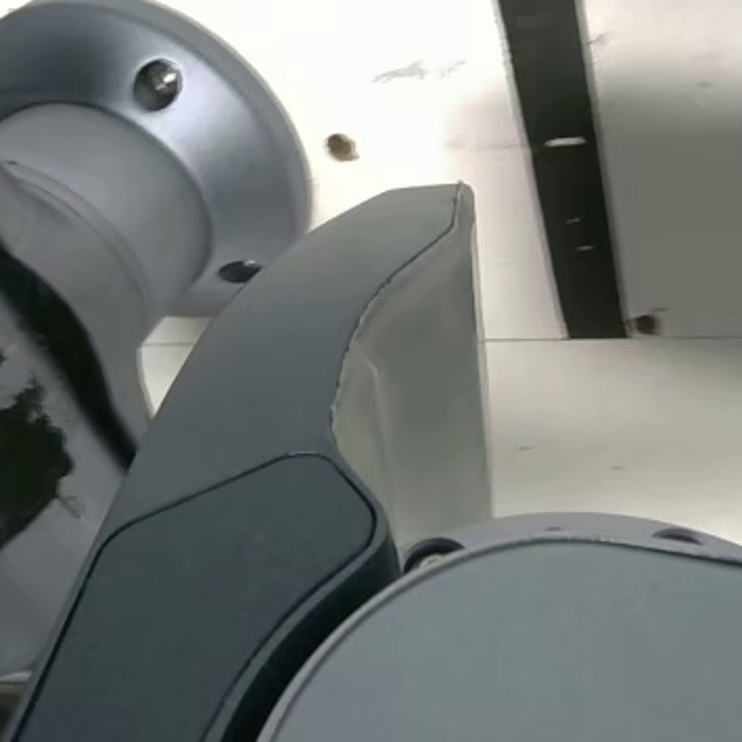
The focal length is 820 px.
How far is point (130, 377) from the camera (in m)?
0.193
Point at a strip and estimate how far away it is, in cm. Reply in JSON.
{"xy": [546, 78], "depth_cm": 20.3}
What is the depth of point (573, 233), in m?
0.229
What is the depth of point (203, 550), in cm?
6.8
